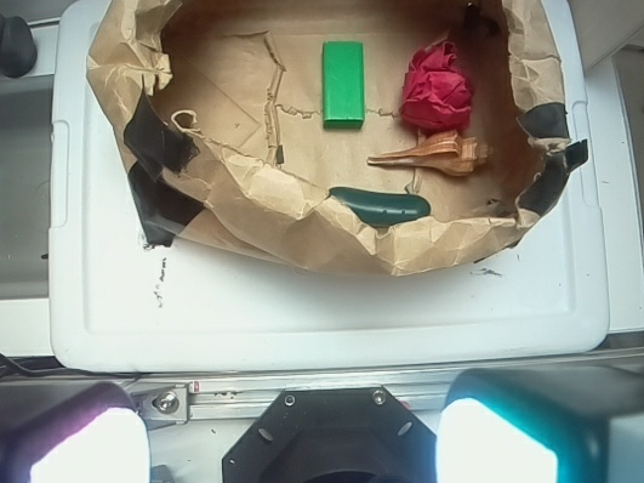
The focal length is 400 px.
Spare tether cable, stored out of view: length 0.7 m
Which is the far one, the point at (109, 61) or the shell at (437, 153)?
The shell at (437, 153) sits farther back.

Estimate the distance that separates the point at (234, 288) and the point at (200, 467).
Best guess: 12.8 cm.

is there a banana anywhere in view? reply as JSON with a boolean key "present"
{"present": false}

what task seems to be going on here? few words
picking objects from a paper-lined container

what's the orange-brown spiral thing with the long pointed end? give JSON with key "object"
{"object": "seashell"}

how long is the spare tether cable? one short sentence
The spare tether cable is 0.7 m long.

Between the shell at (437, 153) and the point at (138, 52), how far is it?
Around 19.9 cm.

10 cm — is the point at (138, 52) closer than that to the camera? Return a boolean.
false

